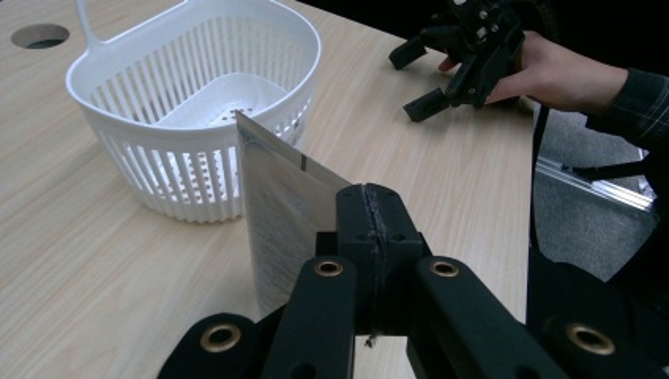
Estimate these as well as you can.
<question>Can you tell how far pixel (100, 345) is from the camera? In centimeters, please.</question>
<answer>Pixel (100, 345) has a depth from the camera of 19.5 cm.</answer>
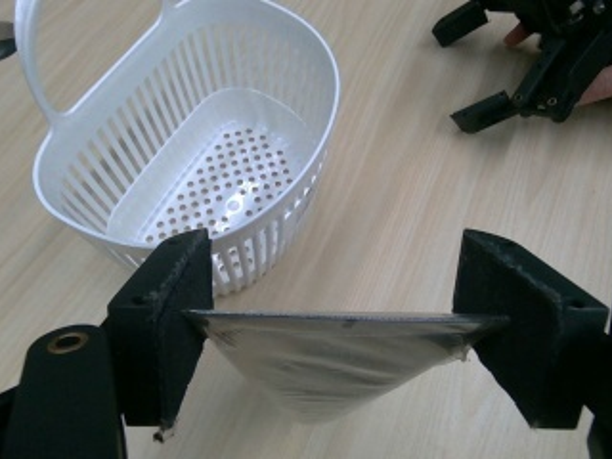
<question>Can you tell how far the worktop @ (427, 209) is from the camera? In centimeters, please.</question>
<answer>The worktop @ (427, 209) has a depth from the camera of 29.6 cm.</answer>
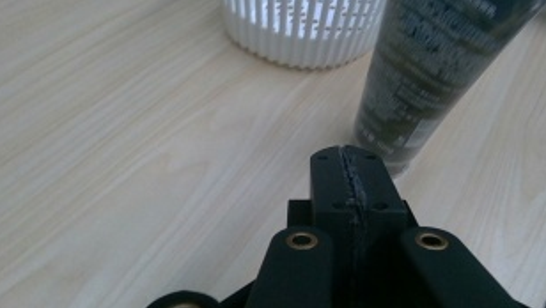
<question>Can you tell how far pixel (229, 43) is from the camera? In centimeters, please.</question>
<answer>Pixel (229, 43) has a depth from the camera of 27.9 cm.</answer>
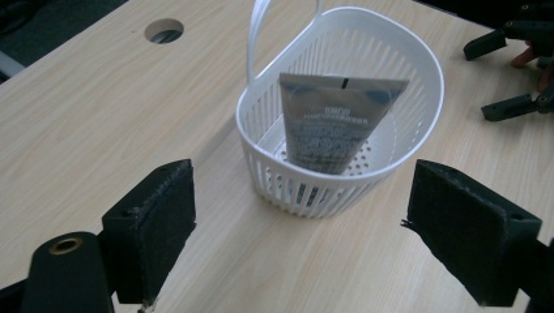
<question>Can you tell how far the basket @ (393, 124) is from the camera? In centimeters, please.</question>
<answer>The basket @ (393, 124) has a depth from the camera of 26.1 cm.</answer>
